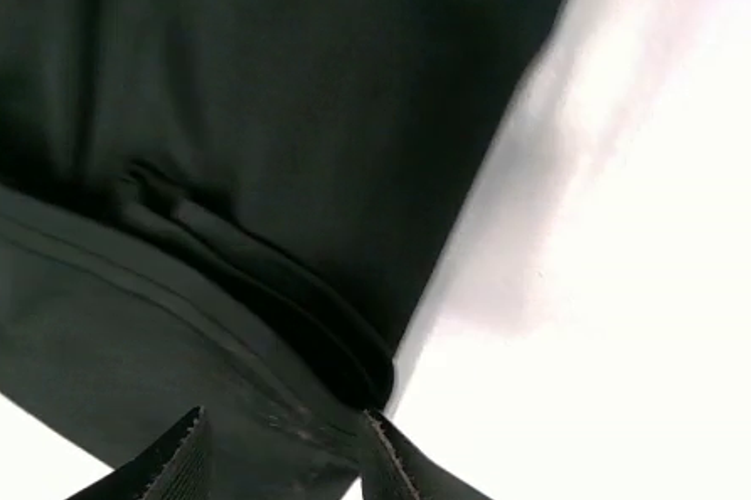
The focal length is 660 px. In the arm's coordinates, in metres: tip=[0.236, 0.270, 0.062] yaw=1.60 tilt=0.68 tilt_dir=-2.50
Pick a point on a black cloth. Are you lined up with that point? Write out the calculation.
Black cloth: at (248, 117)
Where the gripper would land if it went straight down: (342, 348)
Offset right in the image: about -0.027 m
Offset up in the image: about 0.062 m
Image right, in the arm's axes = (cos(yaw), sin(yaw)) = (cos(1.60), sin(1.60)) = (-0.029, 1.000)
Image up, in the arm's axes = (-sin(yaw), cos(yaw)) = (-1.000, -0.029)
Move = offset right * image right + offset up * image up = -0.027 * (-0.029, 1.000) + 0.062 * (-1.000, -0.029) = (-0.061, -0.029) m
Target = tip + move = (0.236, 0.270) + (-0.061, -0.029) = (0.175, 0.241) m
Distance to move = sqrt((-0.061)^2 + (-0.029)^2) = 0.068 m
Lined up (within 0.02 m)? 0.068 >= 0.02, so no
